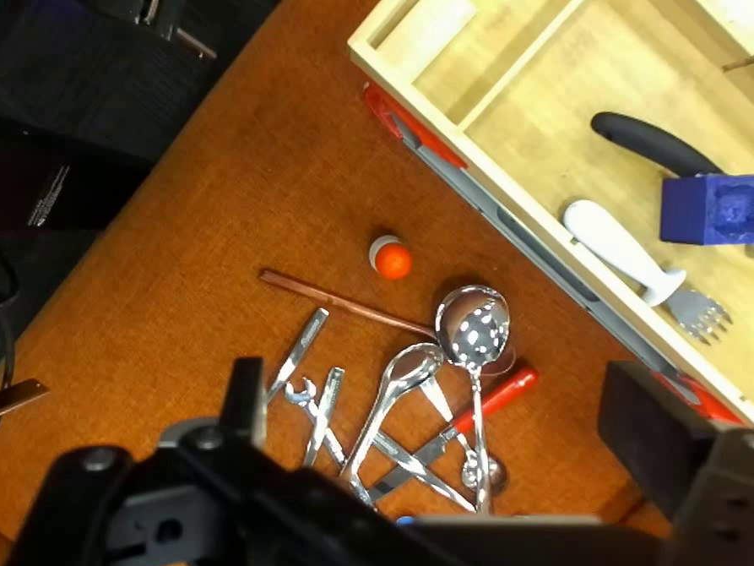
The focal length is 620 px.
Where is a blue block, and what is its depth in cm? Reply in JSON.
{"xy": [717, 212], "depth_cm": 33.7}
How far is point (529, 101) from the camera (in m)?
0.37
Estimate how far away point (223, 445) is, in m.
0.11
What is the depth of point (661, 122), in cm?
36.9
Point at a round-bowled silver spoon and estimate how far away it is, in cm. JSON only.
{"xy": [474, 309], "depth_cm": 47.8}
